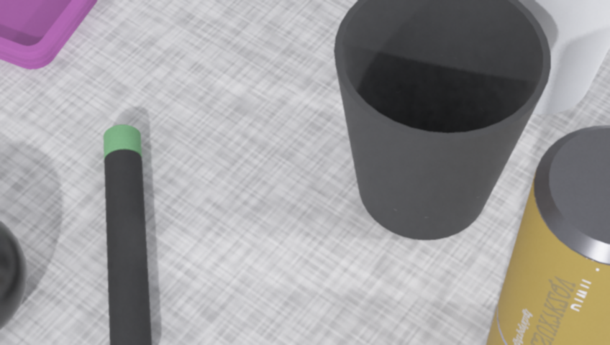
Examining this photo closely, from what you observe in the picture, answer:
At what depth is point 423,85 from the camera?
50.8 centimetres

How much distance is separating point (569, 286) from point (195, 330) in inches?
6.87

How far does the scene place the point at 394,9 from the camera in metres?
0.471

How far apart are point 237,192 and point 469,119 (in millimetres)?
109

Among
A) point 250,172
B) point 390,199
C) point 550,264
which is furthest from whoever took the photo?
point 250,172

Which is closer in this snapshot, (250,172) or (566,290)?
(566,290)

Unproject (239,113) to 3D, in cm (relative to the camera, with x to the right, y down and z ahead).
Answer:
(-3.1, -2.8, 54.2)

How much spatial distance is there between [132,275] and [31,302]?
48 millimetres

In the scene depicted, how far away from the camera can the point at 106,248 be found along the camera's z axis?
1.645ft

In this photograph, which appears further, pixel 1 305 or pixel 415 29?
pixel 415 29

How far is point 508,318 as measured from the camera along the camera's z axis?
0.415 metres

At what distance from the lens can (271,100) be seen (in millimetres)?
547

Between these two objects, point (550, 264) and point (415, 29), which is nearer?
point (550, 264)

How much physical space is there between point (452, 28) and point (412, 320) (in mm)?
124

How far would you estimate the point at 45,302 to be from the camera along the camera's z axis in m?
0.487

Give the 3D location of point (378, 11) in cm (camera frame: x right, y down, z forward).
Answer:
(3.0, -6.6, 46.7)

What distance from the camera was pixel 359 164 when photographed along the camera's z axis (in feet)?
1.565

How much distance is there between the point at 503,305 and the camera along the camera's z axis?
420 millimetres

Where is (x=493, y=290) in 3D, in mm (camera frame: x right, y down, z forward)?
(80, 50, 489)

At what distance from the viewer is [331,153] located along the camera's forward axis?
0.529m

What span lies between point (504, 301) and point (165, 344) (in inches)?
5.69

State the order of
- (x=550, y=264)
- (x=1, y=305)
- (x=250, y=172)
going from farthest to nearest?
(x=250, y=172)
(x=1, y=305)
(x=550, y=264)

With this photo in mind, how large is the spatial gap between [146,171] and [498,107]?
16.1 cm
